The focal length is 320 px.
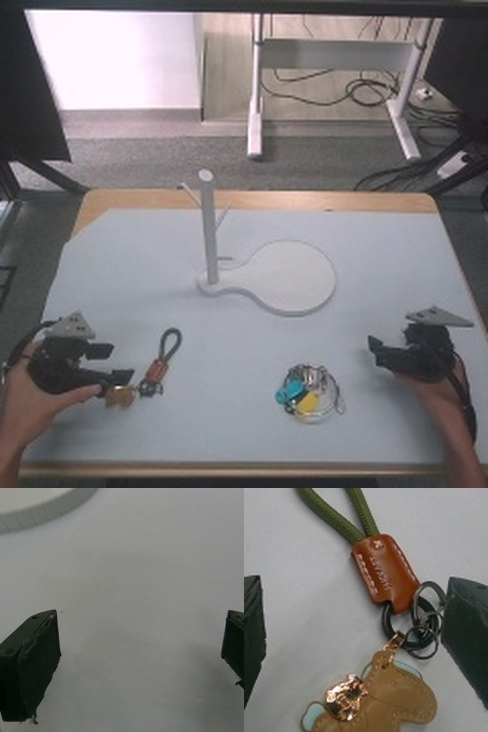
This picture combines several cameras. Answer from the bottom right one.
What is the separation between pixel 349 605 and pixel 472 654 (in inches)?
2.95

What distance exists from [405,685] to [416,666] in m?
0.017

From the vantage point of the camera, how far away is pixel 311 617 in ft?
0.494

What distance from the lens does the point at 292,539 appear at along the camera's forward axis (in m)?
0.162

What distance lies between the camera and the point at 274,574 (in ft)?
0.502

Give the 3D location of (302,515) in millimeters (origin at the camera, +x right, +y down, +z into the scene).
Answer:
(-34, -51, 169)

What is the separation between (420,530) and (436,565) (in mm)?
23

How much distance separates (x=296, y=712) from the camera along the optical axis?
13.4cm

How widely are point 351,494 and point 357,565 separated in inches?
1.84

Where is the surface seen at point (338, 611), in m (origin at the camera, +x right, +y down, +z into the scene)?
(-0.014, 0.001, 0.155)

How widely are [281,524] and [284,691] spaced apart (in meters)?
0.085

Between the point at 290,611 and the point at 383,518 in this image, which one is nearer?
the point at 290,611

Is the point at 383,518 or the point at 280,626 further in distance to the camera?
the point at 383,518

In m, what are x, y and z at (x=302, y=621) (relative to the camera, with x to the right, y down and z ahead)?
(-0.030, 0.005, 0.149)

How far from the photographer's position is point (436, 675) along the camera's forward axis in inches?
6.21

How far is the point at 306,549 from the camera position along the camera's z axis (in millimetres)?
163

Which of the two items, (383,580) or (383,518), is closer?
(383,580)

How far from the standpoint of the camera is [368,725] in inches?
5.29

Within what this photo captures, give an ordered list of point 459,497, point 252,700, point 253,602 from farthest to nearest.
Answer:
point 459,497 → point 252,700 → point 253,602

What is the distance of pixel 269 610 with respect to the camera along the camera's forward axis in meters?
0.146

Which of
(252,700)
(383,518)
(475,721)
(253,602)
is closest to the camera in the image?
(253,602)

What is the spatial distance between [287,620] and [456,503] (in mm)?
127

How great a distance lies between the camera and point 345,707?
13.3 centimetres
